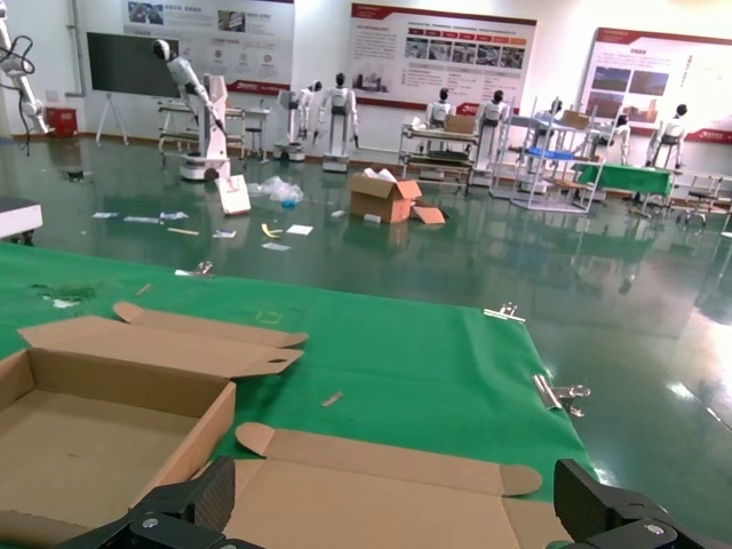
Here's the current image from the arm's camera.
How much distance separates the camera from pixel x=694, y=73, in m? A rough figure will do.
5.60 m
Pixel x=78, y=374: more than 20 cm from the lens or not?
yes
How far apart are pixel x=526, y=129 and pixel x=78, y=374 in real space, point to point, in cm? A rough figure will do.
636 cm
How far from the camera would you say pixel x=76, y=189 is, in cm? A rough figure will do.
454 cm
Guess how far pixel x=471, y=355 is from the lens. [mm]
693 mm
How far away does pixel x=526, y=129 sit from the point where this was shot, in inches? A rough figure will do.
235 in
